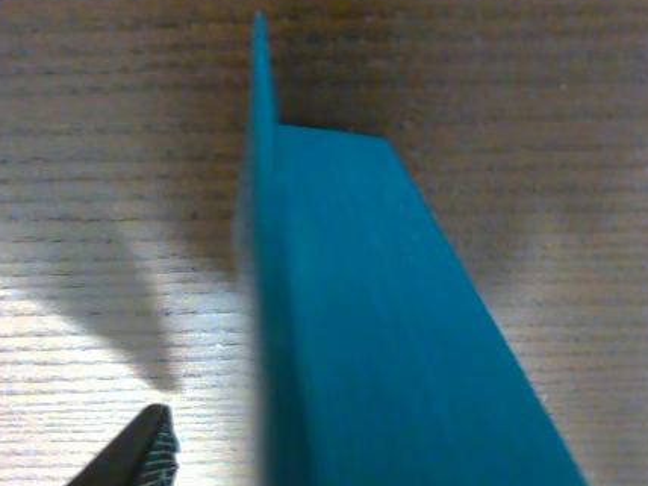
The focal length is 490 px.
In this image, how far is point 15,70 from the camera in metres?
0.070

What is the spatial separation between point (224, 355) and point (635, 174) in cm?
8.3

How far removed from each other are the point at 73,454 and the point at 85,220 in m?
0.069

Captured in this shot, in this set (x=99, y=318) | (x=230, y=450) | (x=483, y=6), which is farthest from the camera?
(x=230, y=450)

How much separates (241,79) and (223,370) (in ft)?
0.201

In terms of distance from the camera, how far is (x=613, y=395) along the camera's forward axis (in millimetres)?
116

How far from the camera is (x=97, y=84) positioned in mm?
71

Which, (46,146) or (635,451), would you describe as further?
(635,451)

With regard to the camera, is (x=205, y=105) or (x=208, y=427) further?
(x=208, y=427)

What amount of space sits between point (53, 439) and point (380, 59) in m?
0.112

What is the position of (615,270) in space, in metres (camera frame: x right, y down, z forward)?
(0.056, 0.005, 0.096)

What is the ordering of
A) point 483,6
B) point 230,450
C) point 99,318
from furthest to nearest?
point 230,450, point 99,318, point 483,6

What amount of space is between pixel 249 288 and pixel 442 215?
3.8 centimetres

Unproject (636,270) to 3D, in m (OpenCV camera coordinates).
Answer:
(0.060, 0.005, 0.096)

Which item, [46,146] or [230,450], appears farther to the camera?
[230,450]

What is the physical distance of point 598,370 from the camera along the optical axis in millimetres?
111

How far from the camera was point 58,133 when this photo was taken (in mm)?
75

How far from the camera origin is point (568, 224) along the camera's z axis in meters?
0.089

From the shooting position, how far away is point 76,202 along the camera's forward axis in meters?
0.081

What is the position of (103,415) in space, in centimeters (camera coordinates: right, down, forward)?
(-5.1, 4.0, 11.0)

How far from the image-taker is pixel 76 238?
85mm

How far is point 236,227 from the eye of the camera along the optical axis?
0.086 metres

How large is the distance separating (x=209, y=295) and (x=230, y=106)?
0.037 meters
